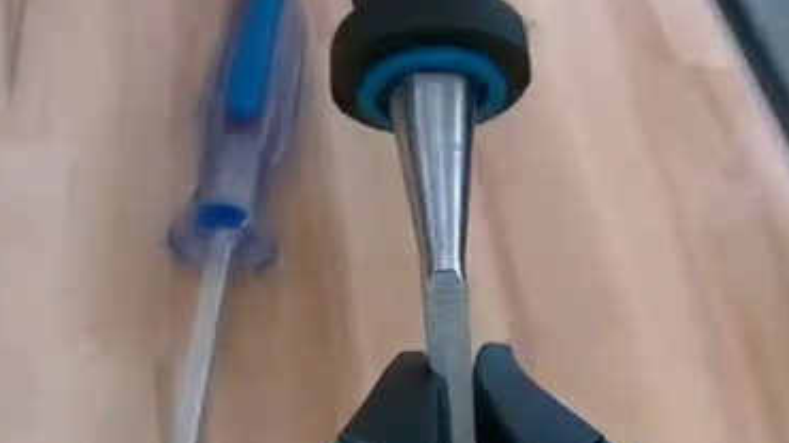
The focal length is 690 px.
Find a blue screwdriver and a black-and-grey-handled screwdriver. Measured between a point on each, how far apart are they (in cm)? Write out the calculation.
Blue screwdriver: pixel (222, 241), depth: about 20.5 cm
Black-and-grey-handled screwdriver: pixel (431, 41), depth: about 10.4 cm
Gap in the image plane: about 6.2 cm
Depth gap = 20.5 - 10.4 = 10.1 cm
Distance = sqrt(gap in the image plane^2 + depth gap^2) = sqrt(6.2^2 + 10.1^2) = 11.9 cm
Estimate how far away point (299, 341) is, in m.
0.199
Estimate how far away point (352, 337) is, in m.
0.203
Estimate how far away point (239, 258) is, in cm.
20.5
